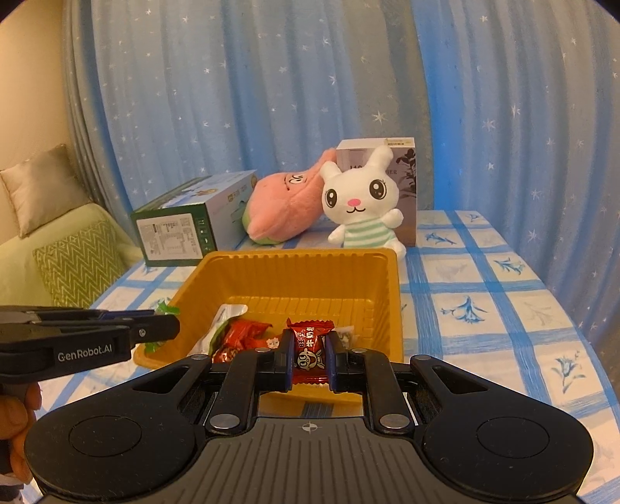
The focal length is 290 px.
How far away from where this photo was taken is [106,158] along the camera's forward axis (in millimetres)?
1070

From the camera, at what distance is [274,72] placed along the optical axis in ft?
2.08

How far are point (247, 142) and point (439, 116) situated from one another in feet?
1.82

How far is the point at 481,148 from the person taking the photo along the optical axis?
0.56 m

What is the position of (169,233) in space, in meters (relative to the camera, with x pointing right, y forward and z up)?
(-0.276, 0.523, 0.067)

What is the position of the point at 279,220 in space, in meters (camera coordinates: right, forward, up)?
(-0.053, 0.514, 0.085)

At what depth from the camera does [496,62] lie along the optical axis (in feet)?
1.35

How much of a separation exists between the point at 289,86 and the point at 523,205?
663mm

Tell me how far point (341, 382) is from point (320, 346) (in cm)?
3.9

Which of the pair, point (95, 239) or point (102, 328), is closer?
point (102, 328)

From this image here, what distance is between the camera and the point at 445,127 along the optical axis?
573mm

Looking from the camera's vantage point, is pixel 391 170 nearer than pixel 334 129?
Yes

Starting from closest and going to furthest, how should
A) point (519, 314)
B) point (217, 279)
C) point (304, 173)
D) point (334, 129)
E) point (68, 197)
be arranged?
point (519, 314), point (217, 279), point (304, 173), point (334, 129), point (68, 197)

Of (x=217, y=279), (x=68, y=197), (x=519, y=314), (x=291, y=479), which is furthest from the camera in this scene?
(x=68, y=197)

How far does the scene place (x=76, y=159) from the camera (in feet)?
3.61

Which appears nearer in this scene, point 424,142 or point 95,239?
point 424,142

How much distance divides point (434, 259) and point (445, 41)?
52.1 centimetres

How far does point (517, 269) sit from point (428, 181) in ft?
1.08

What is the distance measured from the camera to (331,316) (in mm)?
373

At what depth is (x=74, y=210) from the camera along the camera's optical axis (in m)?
1.05

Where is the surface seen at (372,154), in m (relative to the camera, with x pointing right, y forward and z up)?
(0.100, 0.428, 0.180)

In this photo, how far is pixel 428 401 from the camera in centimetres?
6.9

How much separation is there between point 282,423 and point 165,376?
0.04 m
